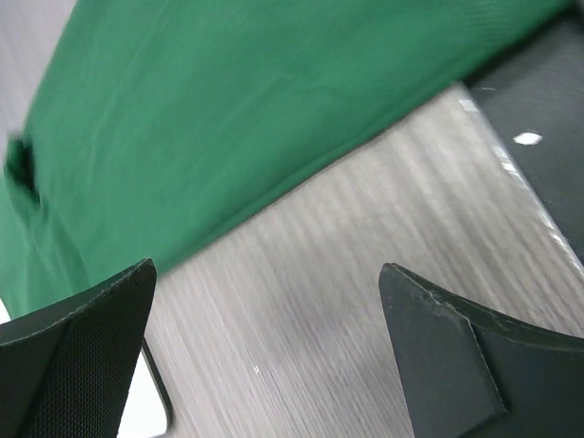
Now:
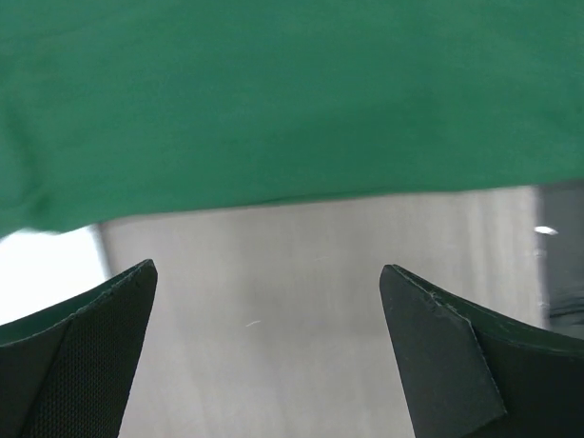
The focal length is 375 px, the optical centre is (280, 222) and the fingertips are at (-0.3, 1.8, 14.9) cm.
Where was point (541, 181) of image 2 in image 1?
[455, 74]
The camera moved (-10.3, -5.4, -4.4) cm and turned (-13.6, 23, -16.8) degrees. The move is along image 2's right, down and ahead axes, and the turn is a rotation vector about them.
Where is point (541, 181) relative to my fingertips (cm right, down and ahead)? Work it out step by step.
Match in image 1: (455, 74)
Lens distortion: small
Corrected for the turn = (455, 74) rotated by (13.6, -23, 16.8) degrees = (350, 23)
Parallax in x = 350 − 541 = -191 px
Pixels from centre = 350 − 280 = 70 px
Depth = (focal length × move right − pixels from centre × move ahead) / parallax = (375 × (-10.3) − 70 × (-4.4)) / (-191) = (-3862.5 − (-308)) / (-191) = -3554.5 / (-191) = 18.6 cm
Right of the camera ≈ 13.1 cm
Down from the camera ≈ -2.0 cm
From the fingertips = (right, down, depth) − fingertips = (13.1, -2.0, 18.6) − (-0.3, 1.8, 14.9) = (13.4, -3.8, 3.7) cm
Between the fingers? no
